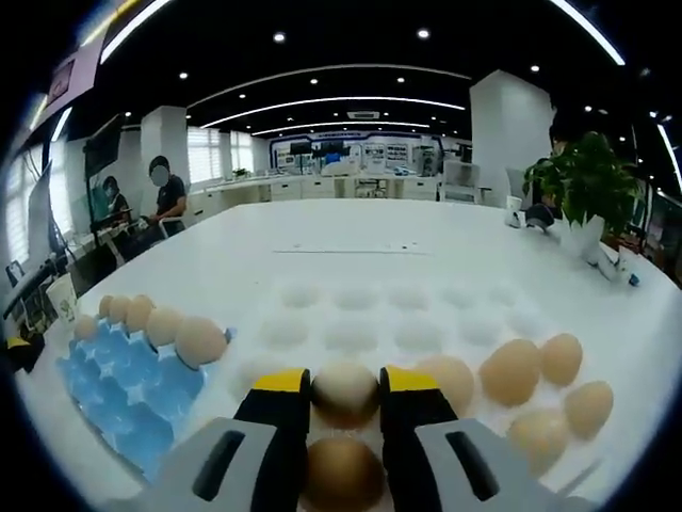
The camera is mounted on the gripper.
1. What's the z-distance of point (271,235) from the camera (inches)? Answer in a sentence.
Seen from the camera, point (271,235) lies at a depth of 19.8 in.
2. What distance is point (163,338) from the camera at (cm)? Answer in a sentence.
The z-distance from the camera to point (163,338) is 13.2 cm.
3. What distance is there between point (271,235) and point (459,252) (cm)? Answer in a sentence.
A string stretched from point (271,235) to point (459,252) would measure 40.8 cm.
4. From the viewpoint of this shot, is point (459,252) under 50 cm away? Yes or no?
Yes
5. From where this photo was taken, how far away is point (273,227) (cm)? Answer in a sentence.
The camera sees point (273,227) at a depth of 56.2 cm.
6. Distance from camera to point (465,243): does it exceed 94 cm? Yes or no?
No
